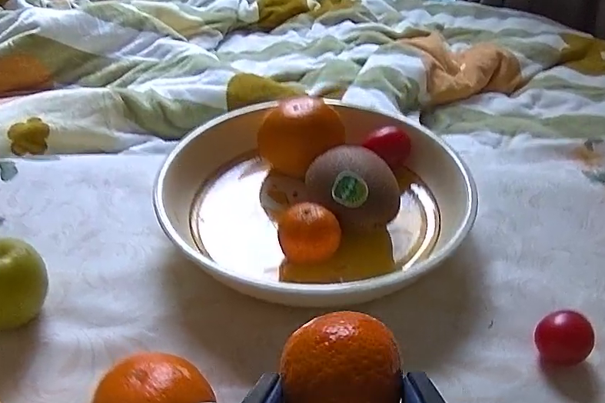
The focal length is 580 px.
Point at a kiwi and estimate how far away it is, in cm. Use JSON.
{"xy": [347, 180], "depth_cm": 33.1}
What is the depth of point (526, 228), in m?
0.380
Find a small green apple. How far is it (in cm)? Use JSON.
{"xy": [5, 273], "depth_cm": 26.7}
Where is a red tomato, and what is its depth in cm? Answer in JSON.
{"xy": [565, 332], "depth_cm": 28.5}
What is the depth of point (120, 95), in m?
0.773
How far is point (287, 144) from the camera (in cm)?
36.9
